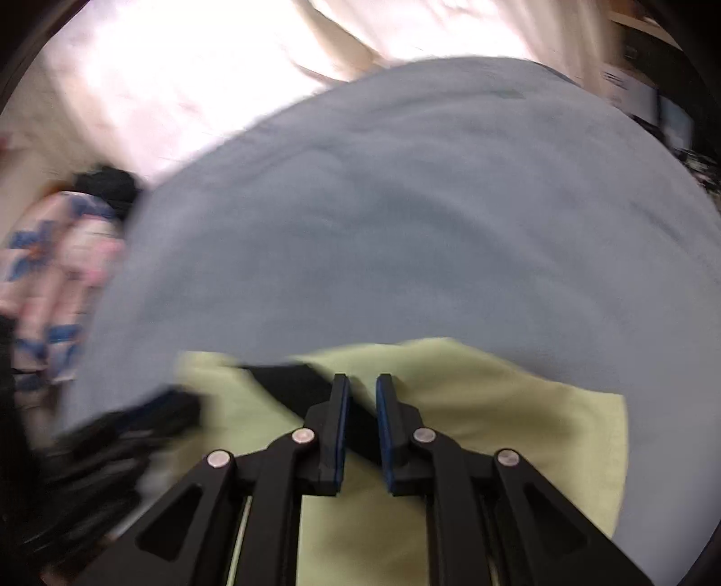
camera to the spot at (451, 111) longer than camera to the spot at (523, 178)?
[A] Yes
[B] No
A
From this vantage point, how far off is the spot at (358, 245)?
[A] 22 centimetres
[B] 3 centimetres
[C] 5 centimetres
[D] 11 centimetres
A
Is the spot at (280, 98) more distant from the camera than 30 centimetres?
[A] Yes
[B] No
A
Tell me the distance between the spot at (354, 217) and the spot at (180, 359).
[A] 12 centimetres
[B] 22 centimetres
B
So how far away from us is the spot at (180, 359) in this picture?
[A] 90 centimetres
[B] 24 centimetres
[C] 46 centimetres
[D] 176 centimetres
B
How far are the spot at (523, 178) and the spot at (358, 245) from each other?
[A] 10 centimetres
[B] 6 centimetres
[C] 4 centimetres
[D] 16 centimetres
D
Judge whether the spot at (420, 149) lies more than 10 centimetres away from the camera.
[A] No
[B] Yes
B
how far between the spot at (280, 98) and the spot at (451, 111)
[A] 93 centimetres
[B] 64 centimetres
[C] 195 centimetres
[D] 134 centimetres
B
